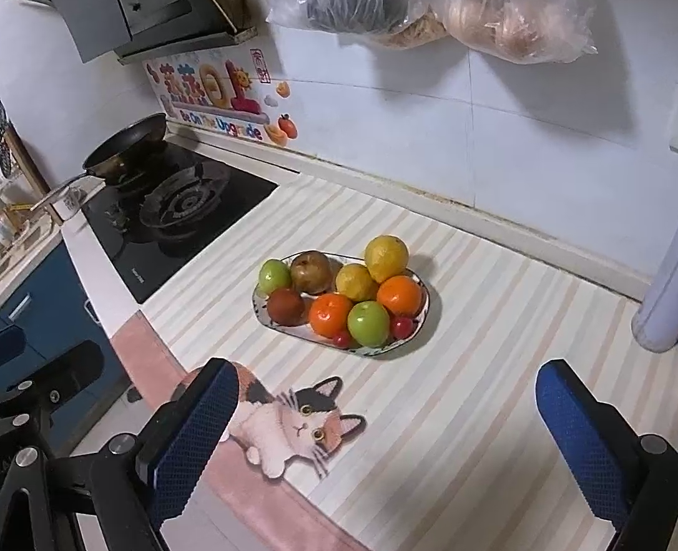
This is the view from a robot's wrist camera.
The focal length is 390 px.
greater camera distance (the surface at column 670, row 58, the surface at column 502, row 128)	The surface at column 502, row 128.
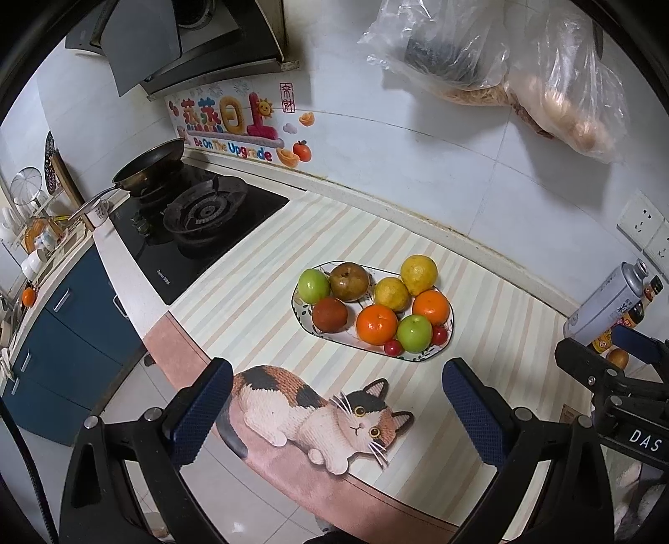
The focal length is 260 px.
greater camera distance (the surface at column 153, row 370, the surface at column 195, row 254)	The surface at column 153, row 370.
